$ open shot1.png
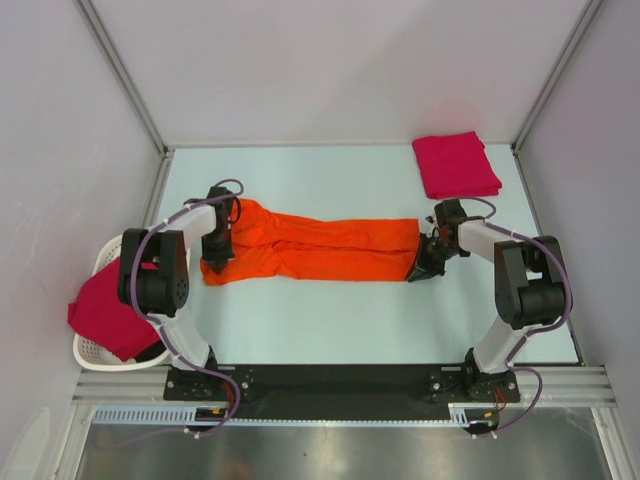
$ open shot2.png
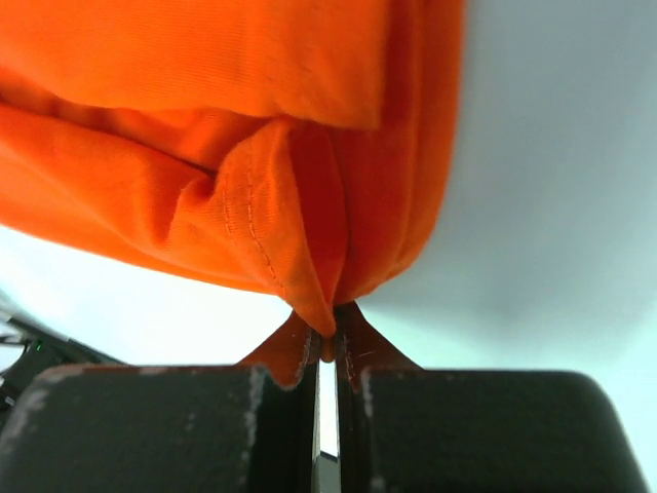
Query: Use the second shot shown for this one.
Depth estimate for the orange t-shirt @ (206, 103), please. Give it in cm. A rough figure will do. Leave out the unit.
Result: 12
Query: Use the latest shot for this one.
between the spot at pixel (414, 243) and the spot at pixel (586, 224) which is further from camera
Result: spot at pixel (414, 243)
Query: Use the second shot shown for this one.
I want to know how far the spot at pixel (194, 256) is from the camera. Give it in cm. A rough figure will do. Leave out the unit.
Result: 14
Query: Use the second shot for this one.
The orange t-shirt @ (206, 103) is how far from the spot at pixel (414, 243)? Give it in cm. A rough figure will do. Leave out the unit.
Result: 7
